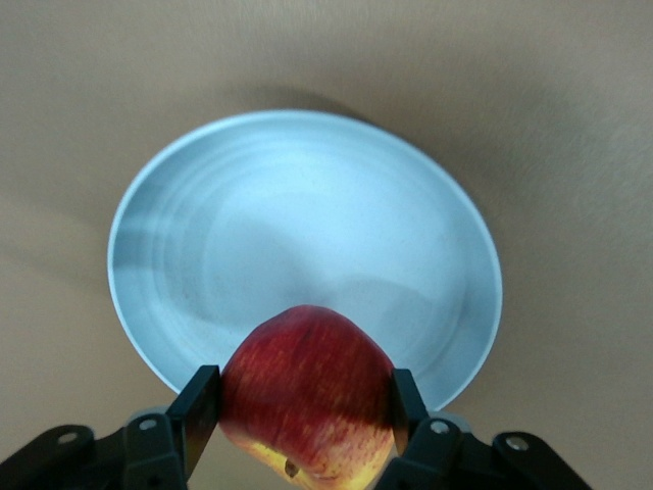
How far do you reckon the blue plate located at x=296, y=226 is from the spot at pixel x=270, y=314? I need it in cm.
6.0 centimeters.
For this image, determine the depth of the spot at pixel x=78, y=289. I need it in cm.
24.4 centimeters.
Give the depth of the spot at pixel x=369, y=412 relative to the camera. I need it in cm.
13.1 centimeters.
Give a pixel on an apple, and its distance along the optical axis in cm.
x=307, y=393, 12.8 centimeters
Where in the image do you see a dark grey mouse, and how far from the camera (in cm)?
I can't answer that: there isn't a dark grey mouse in the photo.
